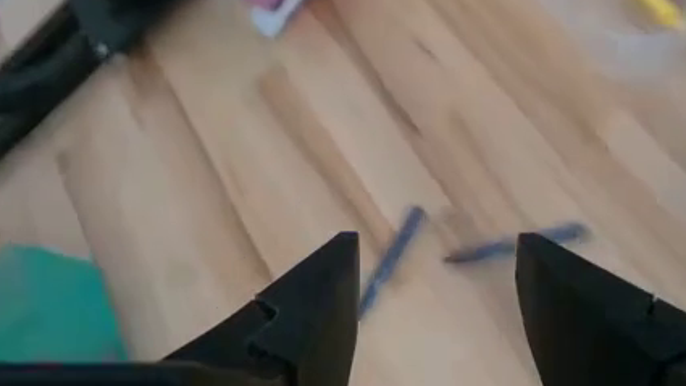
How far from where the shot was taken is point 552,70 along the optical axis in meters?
0.322

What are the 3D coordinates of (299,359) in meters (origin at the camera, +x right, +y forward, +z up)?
(-0.005, 0.062, -0.019)

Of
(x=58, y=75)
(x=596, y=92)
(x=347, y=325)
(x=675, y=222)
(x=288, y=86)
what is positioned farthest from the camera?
(x=58, y=75)

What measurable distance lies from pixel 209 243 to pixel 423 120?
0.623 feet

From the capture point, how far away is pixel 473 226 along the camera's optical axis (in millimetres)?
328

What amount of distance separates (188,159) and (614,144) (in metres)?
0.321

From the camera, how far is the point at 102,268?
0.459 m

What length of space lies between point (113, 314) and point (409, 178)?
0.266 metres

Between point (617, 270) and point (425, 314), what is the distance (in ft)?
0.387

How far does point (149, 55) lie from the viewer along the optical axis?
481mm

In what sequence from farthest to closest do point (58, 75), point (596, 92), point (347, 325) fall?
point (58, 75)
point (596, 92)
point (347, 325)

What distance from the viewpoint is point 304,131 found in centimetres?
39.6

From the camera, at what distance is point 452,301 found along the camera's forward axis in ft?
1.070

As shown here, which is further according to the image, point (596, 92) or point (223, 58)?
point (223, 58)

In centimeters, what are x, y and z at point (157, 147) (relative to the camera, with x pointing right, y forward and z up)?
(-15.5, 45.7, 3.9)

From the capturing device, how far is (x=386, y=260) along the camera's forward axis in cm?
34.6

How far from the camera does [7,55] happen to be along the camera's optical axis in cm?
53.4

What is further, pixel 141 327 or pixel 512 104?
pixel 141 327

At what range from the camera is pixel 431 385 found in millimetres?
323

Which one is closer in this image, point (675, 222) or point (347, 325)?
point (347, 325)

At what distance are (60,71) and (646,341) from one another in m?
0.539

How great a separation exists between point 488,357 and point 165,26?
388 millimetres

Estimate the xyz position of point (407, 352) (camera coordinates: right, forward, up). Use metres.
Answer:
(0.042, 0.333, -0.100)
